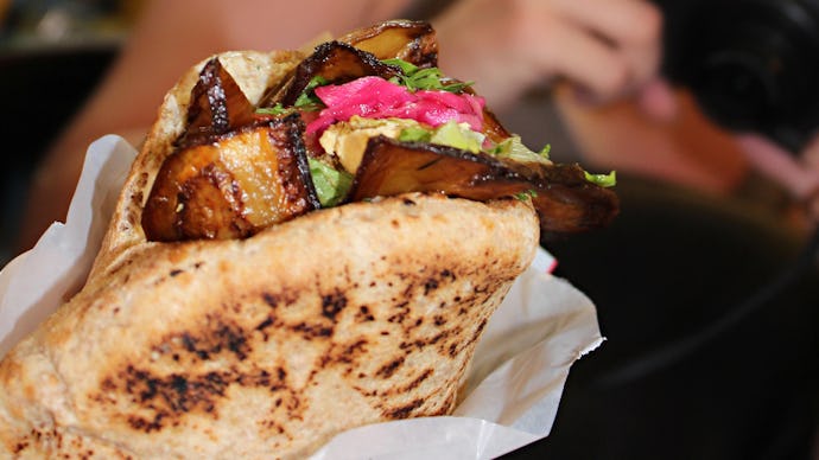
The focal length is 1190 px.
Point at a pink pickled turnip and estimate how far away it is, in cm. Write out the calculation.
Location: (394, 104)
Edge pixels: (316, 95), (482, 108)
Apparent size = √((482 - 316)² + (108 - 95)²) = 167 px
Actual size ≈ 4.4 cm
Depth = focal length · actual size / apparent size = 1190 · 4.4 / 167 = 31.4 cm
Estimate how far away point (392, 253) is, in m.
0.275
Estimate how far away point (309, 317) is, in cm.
27.9
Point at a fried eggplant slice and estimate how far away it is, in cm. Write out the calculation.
Location: (484, 181)
Edge pixels: (361, 163), (617, 205)
Apparent size = √((617 - 361)² + (205 - 163)²) = 259 px
Actual size ≈ 6.3 cm
Depth = focal length · actual size / apparent size = 1190 · 6.3 / 259 = 28.9 cm
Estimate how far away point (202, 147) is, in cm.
28.4
